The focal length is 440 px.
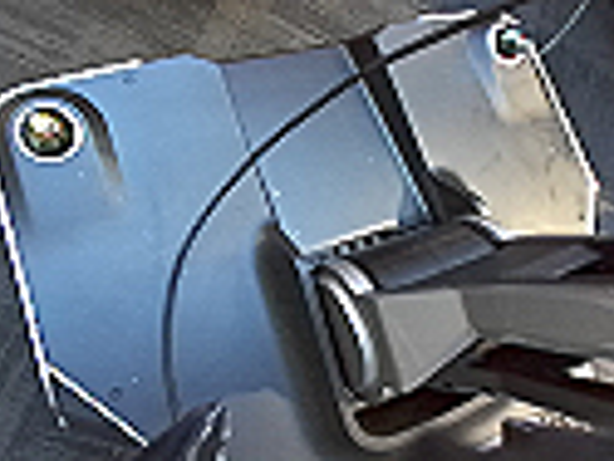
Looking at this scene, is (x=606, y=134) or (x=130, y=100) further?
(x=606, y=134)

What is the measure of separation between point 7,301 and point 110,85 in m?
0.378

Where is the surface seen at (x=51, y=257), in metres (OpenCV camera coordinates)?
(-0.213, 0.023, 0.354)

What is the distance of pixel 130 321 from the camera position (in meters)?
0.360

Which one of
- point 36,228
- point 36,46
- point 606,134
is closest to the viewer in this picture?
point 36,228

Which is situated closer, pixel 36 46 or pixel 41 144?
pixel 41 144

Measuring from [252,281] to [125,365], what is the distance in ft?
0.419

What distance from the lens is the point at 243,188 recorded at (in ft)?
1.318

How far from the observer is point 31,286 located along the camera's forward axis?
1.139 ft

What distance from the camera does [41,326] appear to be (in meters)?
0.344

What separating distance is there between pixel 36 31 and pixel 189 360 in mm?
560

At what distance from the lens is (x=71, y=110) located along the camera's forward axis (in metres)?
0.368

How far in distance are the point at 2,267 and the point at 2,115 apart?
306 millimetres

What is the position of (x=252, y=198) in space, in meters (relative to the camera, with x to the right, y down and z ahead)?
(-0.050, -0.029, 0.402)

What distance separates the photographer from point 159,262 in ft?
1.211

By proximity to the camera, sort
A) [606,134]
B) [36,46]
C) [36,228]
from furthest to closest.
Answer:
[606,134], [36,46], [36,228]

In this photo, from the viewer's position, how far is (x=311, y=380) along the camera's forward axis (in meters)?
0.392

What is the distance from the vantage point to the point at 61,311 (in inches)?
13.75

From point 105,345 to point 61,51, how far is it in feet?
1.628

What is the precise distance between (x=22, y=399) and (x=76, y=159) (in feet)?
1.320

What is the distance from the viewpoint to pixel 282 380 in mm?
387

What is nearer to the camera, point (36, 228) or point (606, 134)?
point (36, 228)

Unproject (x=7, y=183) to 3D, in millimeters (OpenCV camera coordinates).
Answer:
(-250, -39, 352)
